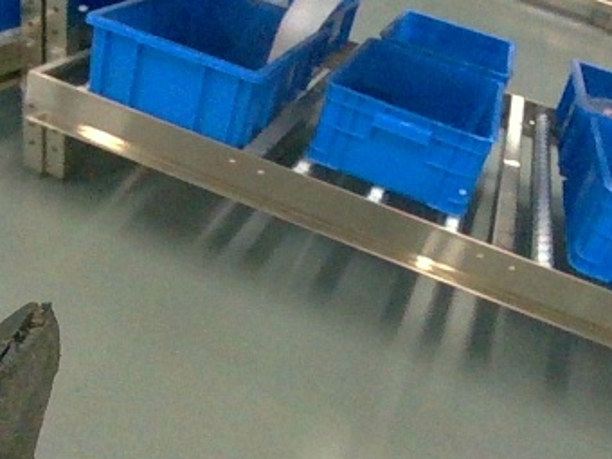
Question: does the camera sit more than 0.71 m from the blue crates at <409, 125>
Reply YES or NO.
Answer: YES

Question: The spot at pixel <425, 164> or the spot at pixel <202, 249>: which one is nearer the camera?
Answer: the spot at pixel <425, 164>

Question: Distance from the blue crates at <409, 125> to the spot at pixel <425, 164> in metres?
Answer: around 0.08 m

Question: What's the distance to the spot at pixel <450, 130> from the camera position in metres?
Answer: around 1.24 m

Question: Distance from camera: which is greater, the spot at pixel <609, 236> or the spot at pixel <483, 81>?
Answer: the spot at pixel <483, 81>

Question: Find the depth of the spot at pixel <339, 281>. Answer in metres.
Answer: around 1.62 m

